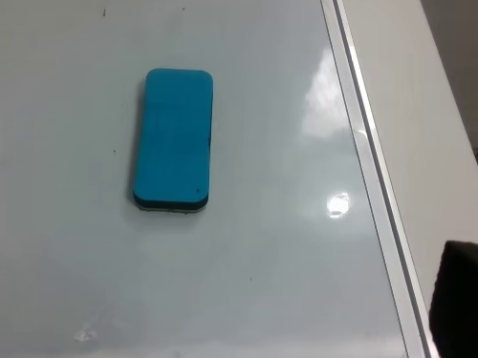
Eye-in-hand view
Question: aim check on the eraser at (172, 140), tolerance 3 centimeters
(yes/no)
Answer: No.

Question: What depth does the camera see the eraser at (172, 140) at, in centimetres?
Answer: 39.6

